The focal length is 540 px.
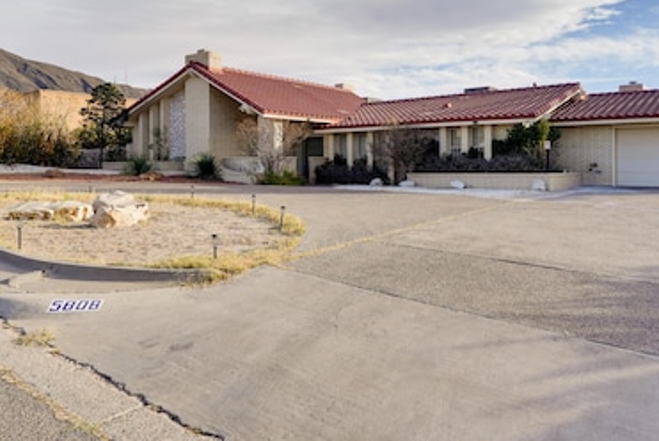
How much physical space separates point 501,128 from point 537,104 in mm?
1735

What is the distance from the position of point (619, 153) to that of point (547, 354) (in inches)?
705

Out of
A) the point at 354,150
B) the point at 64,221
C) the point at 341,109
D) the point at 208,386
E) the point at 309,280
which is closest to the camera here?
the point at 208,386

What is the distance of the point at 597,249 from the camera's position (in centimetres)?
720

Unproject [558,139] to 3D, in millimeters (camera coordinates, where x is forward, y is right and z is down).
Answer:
(19751, 8863, -3101)

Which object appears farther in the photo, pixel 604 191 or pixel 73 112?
pixel 73 112

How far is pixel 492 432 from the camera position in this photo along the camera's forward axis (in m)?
3.15

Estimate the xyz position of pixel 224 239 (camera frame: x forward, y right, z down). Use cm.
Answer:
(908, -164, 27)

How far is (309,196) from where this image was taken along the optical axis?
645 inches

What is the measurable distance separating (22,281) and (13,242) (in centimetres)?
246

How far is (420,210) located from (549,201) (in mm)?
3845

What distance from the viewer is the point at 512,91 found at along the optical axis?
22363 millimetres

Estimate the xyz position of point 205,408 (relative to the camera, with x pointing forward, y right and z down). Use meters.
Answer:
(3.80, -0.78, 1.20)

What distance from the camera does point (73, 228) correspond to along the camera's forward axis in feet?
34.9

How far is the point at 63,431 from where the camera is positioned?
357 centimetres

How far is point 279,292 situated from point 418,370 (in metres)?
2.33

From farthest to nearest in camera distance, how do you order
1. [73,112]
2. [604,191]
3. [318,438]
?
[73,112] > [604,191] > [318,438]

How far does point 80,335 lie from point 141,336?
617 mm

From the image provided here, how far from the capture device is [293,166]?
23070mm

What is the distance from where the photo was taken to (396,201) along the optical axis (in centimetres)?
1415

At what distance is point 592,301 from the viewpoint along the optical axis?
199 inches

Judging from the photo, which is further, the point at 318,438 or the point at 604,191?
the point at 604,191

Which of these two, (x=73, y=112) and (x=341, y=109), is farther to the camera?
(x=73, y=112)
